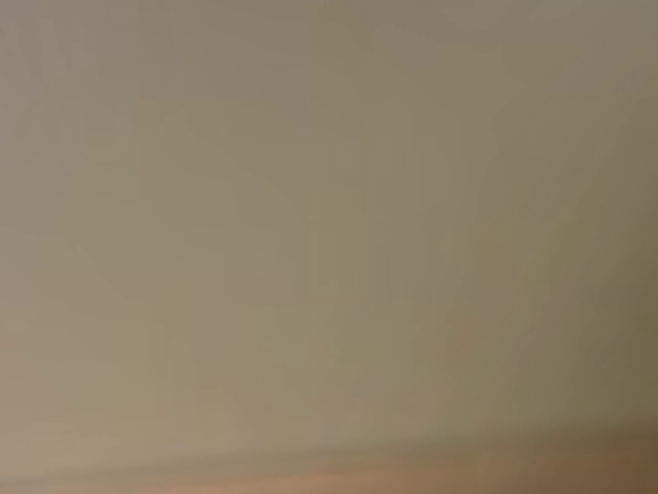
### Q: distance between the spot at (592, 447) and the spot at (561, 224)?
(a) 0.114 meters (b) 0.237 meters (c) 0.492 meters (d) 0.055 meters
b

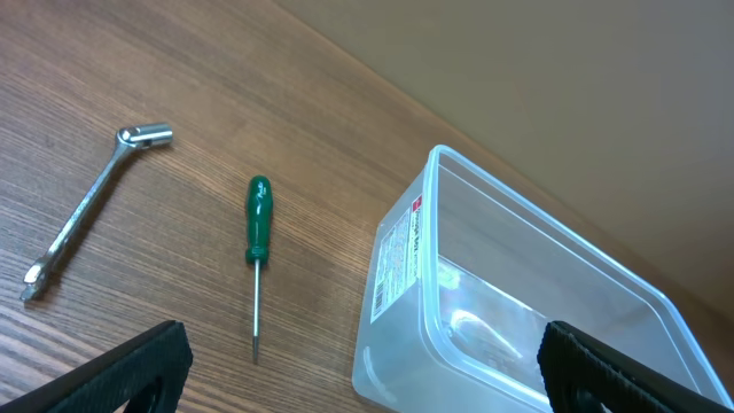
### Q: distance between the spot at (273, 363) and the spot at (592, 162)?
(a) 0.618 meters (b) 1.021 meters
a

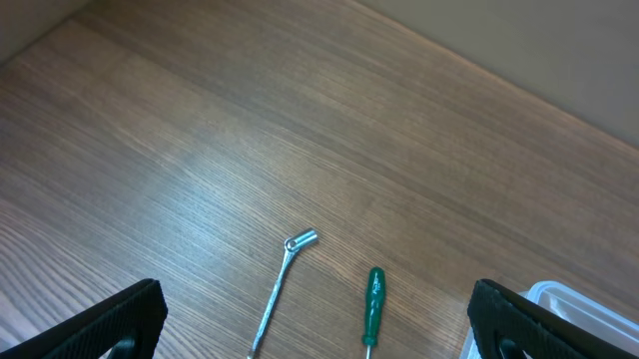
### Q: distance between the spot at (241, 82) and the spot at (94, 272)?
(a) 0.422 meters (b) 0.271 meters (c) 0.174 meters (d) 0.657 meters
b

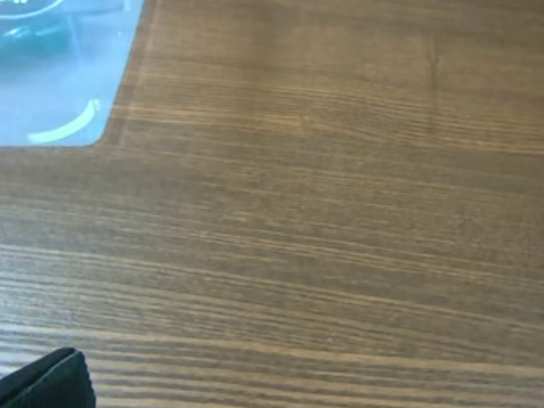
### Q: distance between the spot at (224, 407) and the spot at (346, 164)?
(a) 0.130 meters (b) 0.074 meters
a

